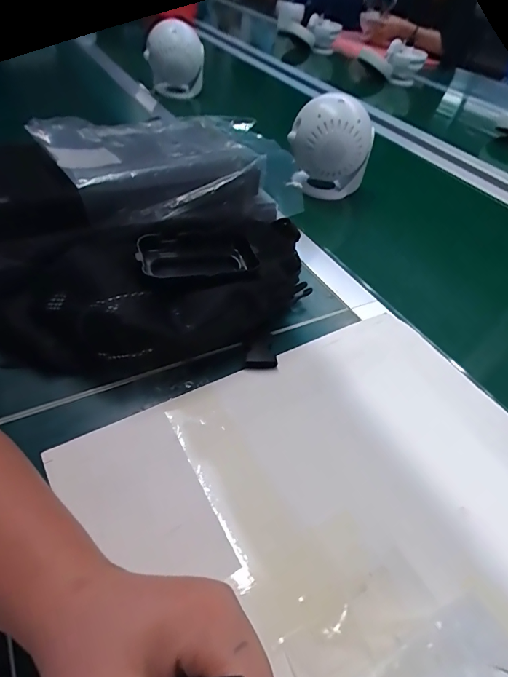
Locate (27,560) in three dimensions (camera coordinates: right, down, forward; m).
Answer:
(-0.103, 0.101, 0.184)

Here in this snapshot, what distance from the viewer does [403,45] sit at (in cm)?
113.7

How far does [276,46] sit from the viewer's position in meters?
1.474

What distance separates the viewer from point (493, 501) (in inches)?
11.85

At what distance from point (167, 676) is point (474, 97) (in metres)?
2.011

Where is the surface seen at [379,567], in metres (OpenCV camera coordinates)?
(0.081, 0.147, 0.260)

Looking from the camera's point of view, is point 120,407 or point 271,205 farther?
point 271,205

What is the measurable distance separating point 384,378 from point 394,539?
137 mm

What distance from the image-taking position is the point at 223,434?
0.313 metres

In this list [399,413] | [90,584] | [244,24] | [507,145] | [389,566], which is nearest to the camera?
[90,584]

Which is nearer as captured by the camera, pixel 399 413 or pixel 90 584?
pixel 90 584

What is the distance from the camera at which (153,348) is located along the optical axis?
335mm

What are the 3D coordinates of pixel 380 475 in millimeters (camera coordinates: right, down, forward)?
(97, 105, 310)

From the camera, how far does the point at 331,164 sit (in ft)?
1.893

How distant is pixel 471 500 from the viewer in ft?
0.979

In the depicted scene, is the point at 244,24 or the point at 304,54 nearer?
the point at 304,54

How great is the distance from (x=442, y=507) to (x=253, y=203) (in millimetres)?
352

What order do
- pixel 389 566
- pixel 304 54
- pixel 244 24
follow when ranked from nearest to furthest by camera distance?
pixel 389 566 < pixel 304 54 < pixel 244 24

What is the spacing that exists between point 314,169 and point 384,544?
0.492 metres

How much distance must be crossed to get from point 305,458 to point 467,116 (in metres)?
1.855

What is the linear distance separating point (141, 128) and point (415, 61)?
3.462 feet

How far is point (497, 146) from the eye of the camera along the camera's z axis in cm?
96.4

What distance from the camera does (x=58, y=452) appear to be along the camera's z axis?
11.28 inches
